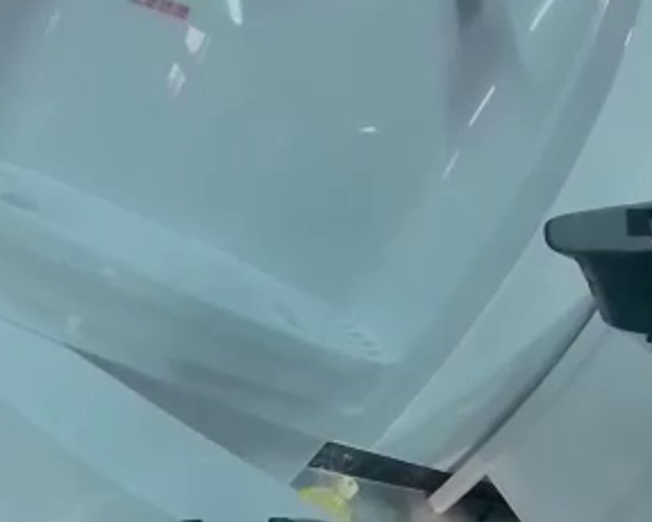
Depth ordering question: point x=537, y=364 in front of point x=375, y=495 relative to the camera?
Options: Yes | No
No
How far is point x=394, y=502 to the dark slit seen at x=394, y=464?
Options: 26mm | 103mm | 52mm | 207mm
103mm
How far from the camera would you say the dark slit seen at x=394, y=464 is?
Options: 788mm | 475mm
788mm
